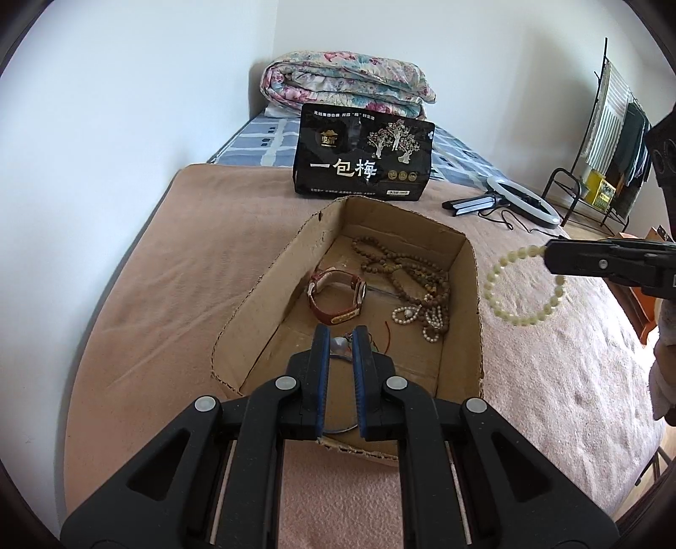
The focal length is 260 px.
Point (x=155, y=268) sits 25.6cm from the camera.
Taking depth into account, point (x=358, y=313) and point (x=292, y=476) are 15.4cm apart.
The camera is separated from point (x=358, y=313) by 23.9cm.
For point (x=317, y=386) versus point (x=292, y=476), closer to the camera is point (x=317, y=386).
From the viewpoint of this photo, point (x=548, y=299) is 30.9cm away.
Point (x=169, y=232) has a depth from the camera of 30.5cm.
In the real scene, point (x=548, y=299) and point (x=169, y=232) are separated by 57.2cm, point to point.
The depth of point (x=130, y=202) is 27.2cm.
